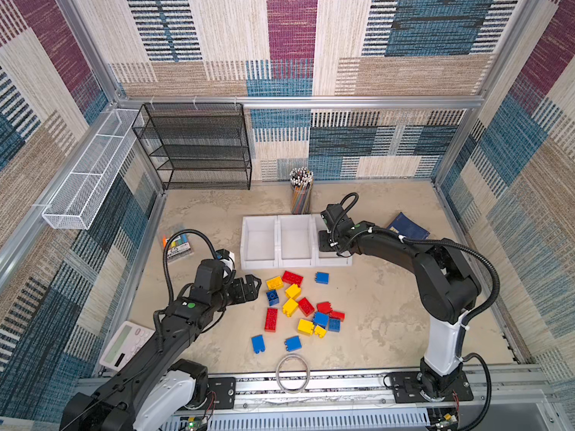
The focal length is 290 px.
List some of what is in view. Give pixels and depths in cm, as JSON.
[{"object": "dark blue brick", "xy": [272, 296], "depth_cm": 87.5}, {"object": "red brick", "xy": [304, 305], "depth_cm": 88.4}, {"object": "small blue brick", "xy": [320, 278], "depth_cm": 94.5}, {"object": "yellow brick", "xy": [291, 305], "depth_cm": 87.1}, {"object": "blue brick", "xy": [258, 343], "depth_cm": 81.8}, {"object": "small red brick", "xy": [340, 316], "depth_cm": 85.3}]
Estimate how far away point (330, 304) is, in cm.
89.5
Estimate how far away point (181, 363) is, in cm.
67.9
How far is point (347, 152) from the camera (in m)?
1.163
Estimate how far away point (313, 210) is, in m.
1.130
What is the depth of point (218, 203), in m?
1.163
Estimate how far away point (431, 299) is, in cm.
52.9
